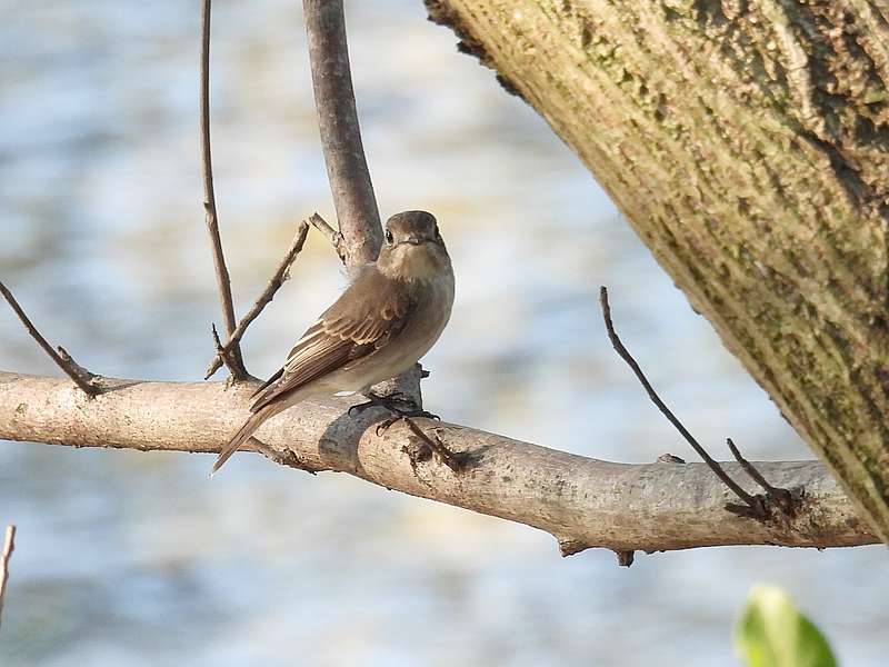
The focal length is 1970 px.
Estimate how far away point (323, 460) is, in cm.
59.8
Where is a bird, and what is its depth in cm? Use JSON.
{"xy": [366, 326], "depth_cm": 72.5}
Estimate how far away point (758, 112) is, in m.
0.38
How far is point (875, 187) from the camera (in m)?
0.38
